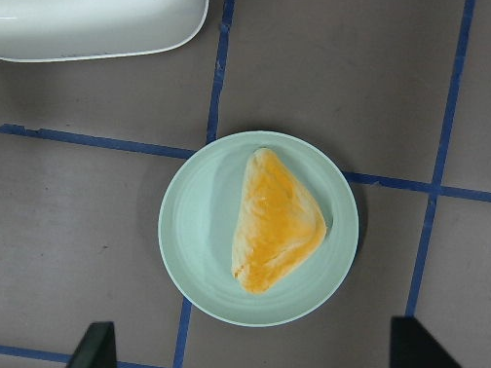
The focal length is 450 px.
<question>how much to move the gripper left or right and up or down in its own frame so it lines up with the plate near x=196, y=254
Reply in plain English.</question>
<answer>Shift 3.4cm left and 6.3cm down.</answer>
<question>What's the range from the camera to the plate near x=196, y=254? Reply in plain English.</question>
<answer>Roughly 46.9cm.</answer>
